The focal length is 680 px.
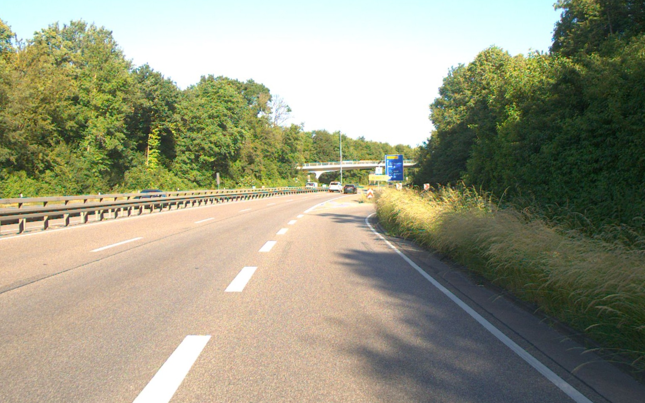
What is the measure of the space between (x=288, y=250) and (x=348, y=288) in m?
5.84

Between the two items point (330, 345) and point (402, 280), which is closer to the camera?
point (330, 345)

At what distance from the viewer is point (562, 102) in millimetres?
20502

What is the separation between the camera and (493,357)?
248 inches

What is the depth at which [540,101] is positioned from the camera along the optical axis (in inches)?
865

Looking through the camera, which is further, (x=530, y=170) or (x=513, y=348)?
(x=530, y=170)

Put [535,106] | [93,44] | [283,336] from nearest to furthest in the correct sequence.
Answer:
[283,336]
[535,106]
[93,44]

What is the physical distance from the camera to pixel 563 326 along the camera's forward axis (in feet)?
25.2

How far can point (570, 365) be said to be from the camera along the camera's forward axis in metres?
5.96

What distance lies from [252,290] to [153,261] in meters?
4.18

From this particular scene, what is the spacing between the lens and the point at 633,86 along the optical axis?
15432mm

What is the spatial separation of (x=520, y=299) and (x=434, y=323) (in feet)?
7.06

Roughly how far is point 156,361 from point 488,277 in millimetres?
6570

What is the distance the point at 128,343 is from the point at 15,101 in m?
59.5

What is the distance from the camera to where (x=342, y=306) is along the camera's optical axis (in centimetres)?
874

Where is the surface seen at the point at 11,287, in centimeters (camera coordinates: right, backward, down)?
(-452, -991, 119)

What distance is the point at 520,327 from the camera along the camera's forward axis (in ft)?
24.9

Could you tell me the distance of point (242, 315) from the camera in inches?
321

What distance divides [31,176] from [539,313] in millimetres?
67246

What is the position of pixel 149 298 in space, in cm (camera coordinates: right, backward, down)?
(-230, -908, 124)

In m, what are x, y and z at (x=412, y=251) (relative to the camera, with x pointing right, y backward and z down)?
(2.15, -16.35, 1.14)

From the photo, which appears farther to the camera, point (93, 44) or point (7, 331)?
point (93, 44)

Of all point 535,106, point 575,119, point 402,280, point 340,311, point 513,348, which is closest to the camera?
point 513,348
